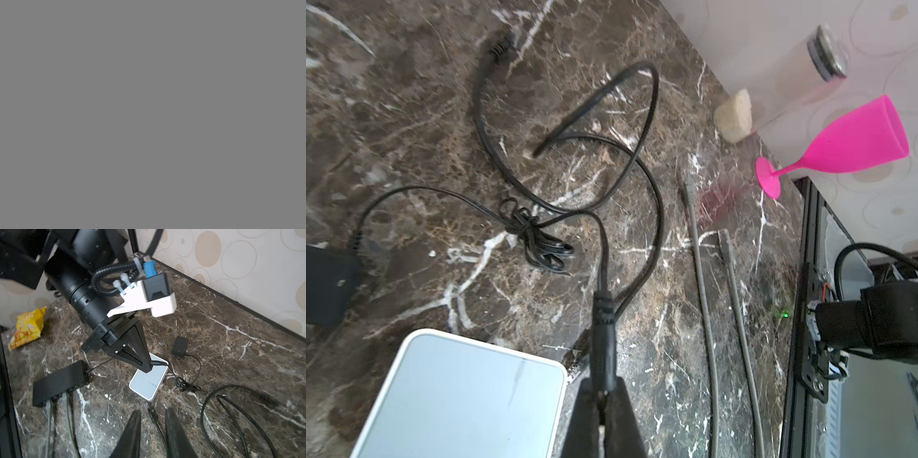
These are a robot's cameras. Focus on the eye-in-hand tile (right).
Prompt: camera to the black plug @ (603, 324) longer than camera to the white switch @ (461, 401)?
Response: no

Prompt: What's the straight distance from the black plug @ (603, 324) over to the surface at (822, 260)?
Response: I get 59.6 cm.

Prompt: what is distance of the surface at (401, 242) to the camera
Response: About 17.6 cm.

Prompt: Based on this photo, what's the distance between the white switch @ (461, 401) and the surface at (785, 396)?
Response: I'd say 39.1 cm.

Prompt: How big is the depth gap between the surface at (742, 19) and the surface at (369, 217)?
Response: It's 32.2 cm deeper.

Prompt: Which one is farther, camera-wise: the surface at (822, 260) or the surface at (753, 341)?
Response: Looks like the surface at (822, 260).

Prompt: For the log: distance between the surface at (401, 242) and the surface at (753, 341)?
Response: About 38.8 cm.

